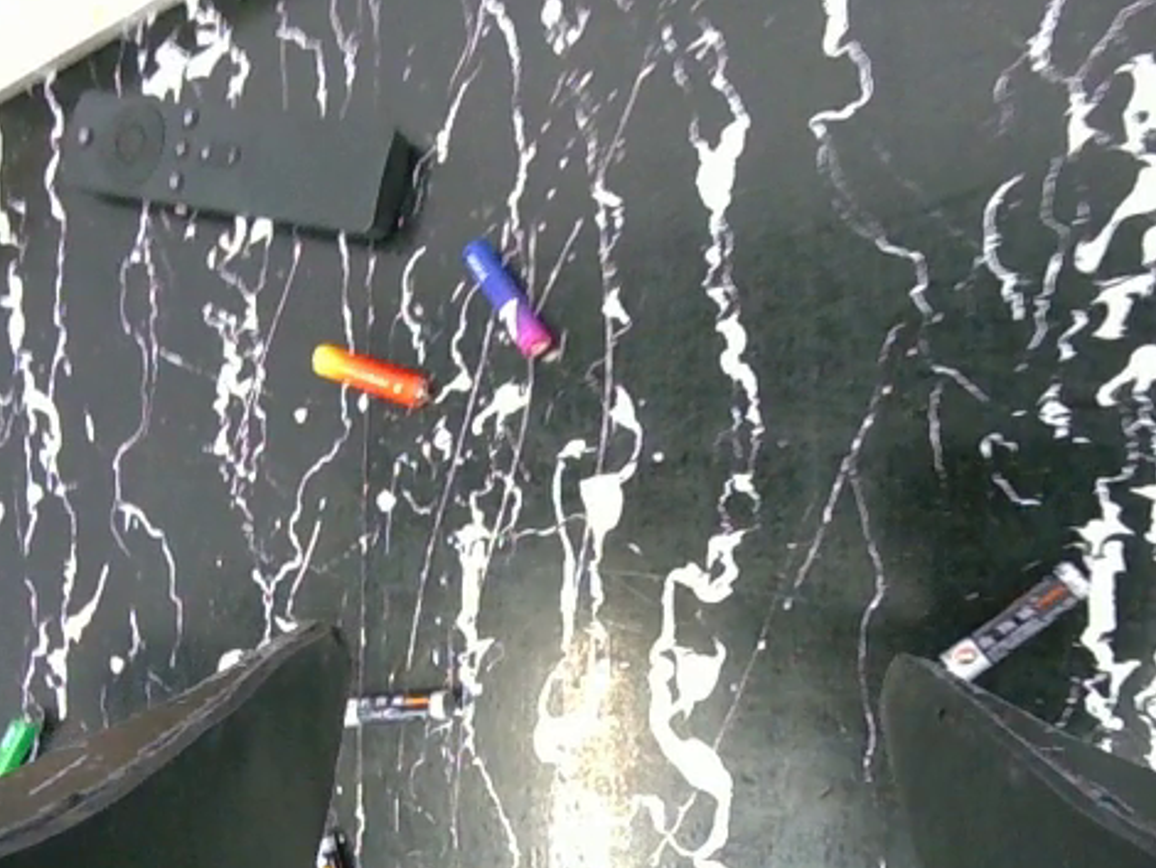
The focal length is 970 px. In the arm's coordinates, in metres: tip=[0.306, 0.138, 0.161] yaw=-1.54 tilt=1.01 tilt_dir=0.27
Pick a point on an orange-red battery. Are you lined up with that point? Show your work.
Orange-red battery: pixel (367, 374)
Spot straight below the gripper: (795, 668)
Gap right in the image ≈ -0.140 m
Gap up in the image ≈ 0.100 m
Image right, in the arm's axes = (cos(yaw), sin(yaw)) = (cos(-1.54), sin(-1.54)) = (0.031, -1.000)
Image up, in the arm's axes = (-sin(yaw), cos(yaw)) = (1.000, 0.031)
Move = gap right × image right + gap up × image up = -0.140 × (0.031, -1.000) + 0.100 × (1.000, 0.031) = (0.096, 0.143) m
Target = tip + move = (0.306, 0.138) + (0.096, 0.143) = (0.402, 0.281) m
Length of the move = √(0.096² + 0.143²) = 0.172 m
Lined up (within 0.02 m)? 0.172 ≥ 0.02, so no
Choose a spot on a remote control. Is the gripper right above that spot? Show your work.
Remote control: pixel (244, 163)
Spot straight below the gripper: (795, 668)
Gap right in the image ≈ -0.189 m
Gap up in the image ≈ 0.183 m
Image right, in the arm's axes = (cos(yaw), sin(yaw)) = (cos(-1.54), sin(-1.54)) = (0.031, -1.000)
Image up, in the arm's axes = (-sin(yaw), cos(yaw)) = (1.000, 0.031)
Move = gap right × image right + gap up × image up = -0.189 × (0.031, -1.000) + 0.183 × (1.000, 0.031) = (0.177, 0.195) m
Target = tip + move = (0.306, 0.138) + (0.177, 0.195) = (0.483, 0.333) m
Length of the move = √(0.177² + 0.195²) = 0.263 m
Lined up (within 0.02 m)? 0.263 ≥ 0.02, so no
